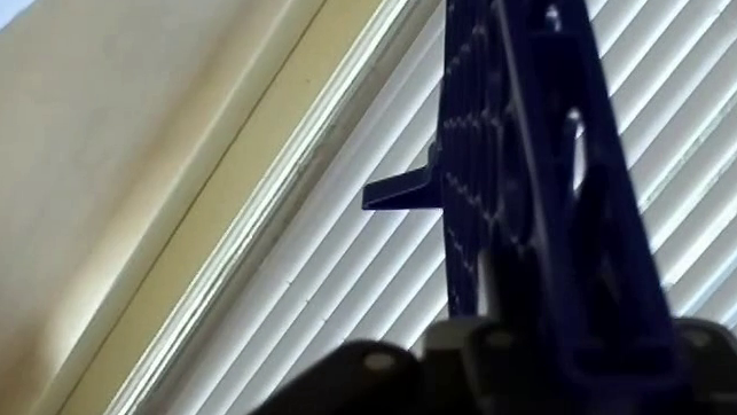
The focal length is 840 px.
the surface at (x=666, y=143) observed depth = 54.6 centimeters
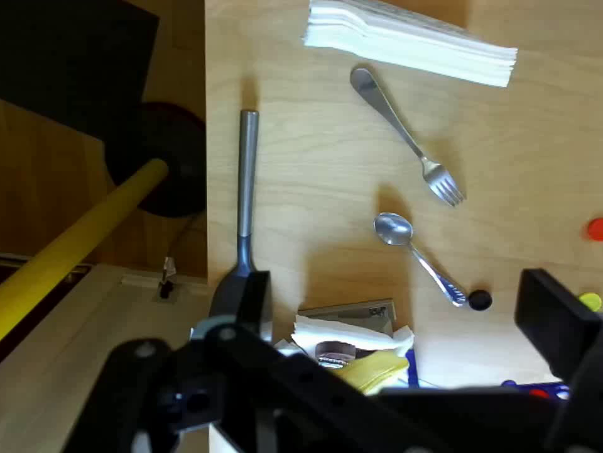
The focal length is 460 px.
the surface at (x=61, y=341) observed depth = 127.0 centimeters
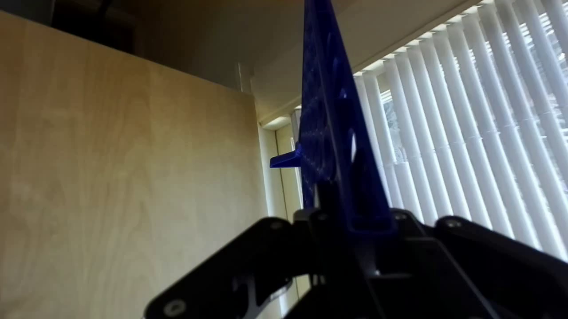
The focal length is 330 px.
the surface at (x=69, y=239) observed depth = 40.8 centimeters
